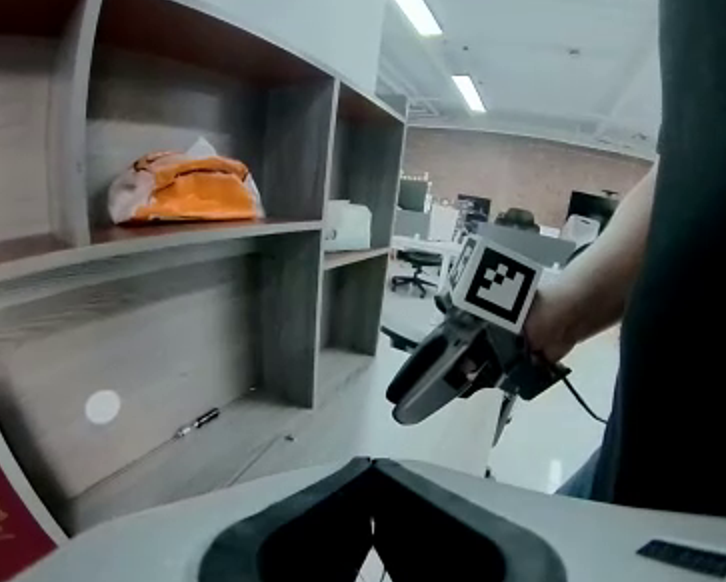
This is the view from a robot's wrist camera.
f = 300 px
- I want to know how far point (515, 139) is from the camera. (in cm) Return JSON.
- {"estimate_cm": 433}
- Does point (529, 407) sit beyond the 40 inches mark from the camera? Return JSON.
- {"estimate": true}
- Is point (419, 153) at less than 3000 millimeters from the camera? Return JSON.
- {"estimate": false}
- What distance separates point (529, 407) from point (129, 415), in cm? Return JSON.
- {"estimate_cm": 223}
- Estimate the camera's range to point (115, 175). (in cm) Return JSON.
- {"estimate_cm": 28}
